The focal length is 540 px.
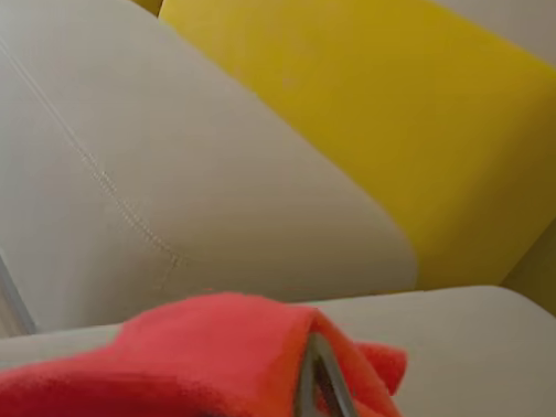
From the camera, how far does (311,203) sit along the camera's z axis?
2.529 feet

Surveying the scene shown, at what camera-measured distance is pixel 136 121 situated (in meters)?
0.76

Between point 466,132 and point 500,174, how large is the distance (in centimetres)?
8.8

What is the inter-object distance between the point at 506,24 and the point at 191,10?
2.467 ft

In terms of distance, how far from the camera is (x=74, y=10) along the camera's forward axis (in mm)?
1082

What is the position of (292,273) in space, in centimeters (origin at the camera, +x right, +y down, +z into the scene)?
(1.8, 8.1, 66.4)

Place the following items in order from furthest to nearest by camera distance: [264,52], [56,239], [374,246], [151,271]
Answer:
[264,52] → [374,246] → [56,239] → [151,271]

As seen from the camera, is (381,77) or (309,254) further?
(381,77)

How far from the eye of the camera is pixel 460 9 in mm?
1213

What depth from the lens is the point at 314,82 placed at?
3.674 ft

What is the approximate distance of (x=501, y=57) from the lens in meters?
0.91

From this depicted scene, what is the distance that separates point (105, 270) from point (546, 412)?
49.7 cm

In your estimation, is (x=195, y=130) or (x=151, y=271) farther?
(x=195, y=130)

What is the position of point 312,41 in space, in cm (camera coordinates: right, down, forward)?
(7.1, -33.6, 114.0)

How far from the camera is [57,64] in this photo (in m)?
0.84

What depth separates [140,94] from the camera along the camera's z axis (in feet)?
2.79

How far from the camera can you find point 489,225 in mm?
894

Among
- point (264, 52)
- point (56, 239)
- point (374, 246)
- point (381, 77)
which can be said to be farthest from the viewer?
point (264, 52)

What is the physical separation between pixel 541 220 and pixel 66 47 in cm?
84.7

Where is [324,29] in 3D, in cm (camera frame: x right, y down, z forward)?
(9.3, -35.4, 112.2)

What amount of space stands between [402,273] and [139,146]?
423 mm

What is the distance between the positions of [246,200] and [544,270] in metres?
0.67

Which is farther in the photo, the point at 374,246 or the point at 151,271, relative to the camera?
the point at 374,246
